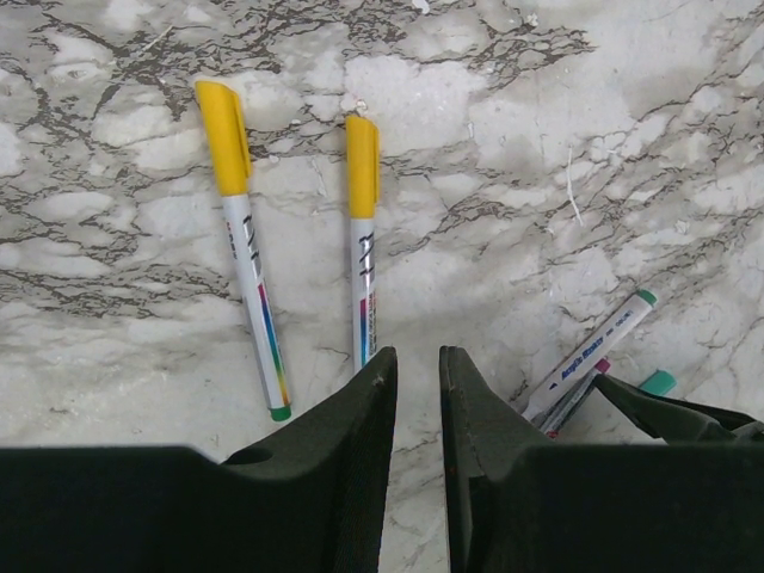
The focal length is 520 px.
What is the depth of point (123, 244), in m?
0.20
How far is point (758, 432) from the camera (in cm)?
23.2
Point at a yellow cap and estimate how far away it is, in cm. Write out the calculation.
Pixel: (216, 98)
Opposite edges: (214, 82), (240, 194)
Apparent span = √((240 - 214)² + (194 - 82)²) = 115 px
Actual span ≈ 4.1 cm
Depth = focal length · actual span / apparent span = 520 · 4.1 / 115 = 18.5 cm
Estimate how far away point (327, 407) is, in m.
0.10
